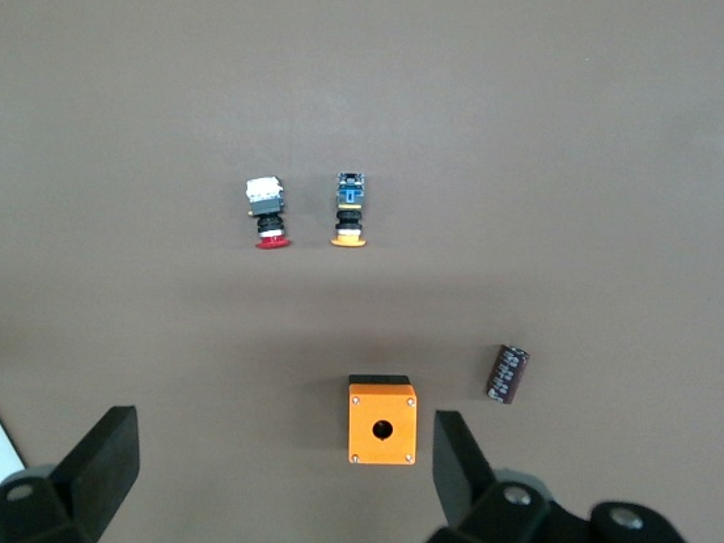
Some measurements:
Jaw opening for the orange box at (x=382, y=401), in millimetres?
70 millimetres, roughly.
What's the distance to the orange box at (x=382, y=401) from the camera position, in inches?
Depth: 21.3 inches.
